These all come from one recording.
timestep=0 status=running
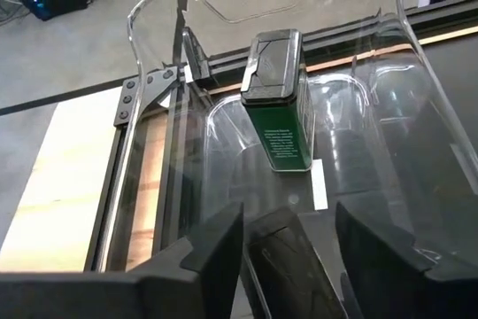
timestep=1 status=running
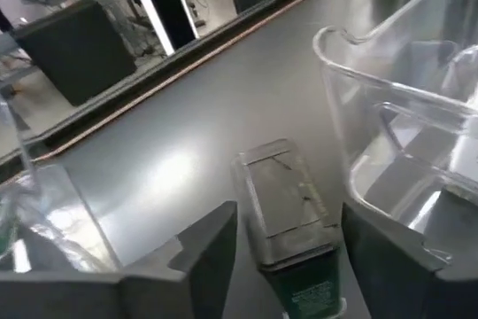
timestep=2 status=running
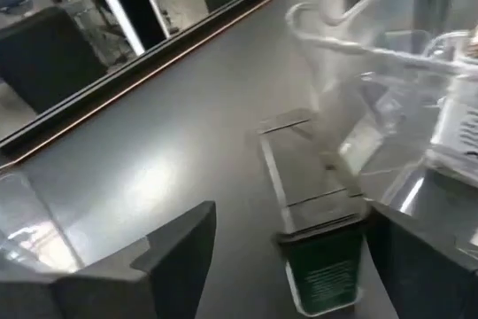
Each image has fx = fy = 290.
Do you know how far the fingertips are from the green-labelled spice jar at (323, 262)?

2.2 cm

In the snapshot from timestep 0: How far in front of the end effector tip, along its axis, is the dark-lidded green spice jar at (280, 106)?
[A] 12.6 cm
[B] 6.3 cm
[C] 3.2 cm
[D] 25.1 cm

[B] 6.3 cm

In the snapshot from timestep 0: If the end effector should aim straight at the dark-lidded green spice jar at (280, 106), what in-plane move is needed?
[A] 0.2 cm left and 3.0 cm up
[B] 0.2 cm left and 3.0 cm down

[A] 0.2 cm left and 3.0 cm up

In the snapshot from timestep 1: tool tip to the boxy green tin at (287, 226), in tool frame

0.2 cm left, 0.0 cm down and 0.9 cm back

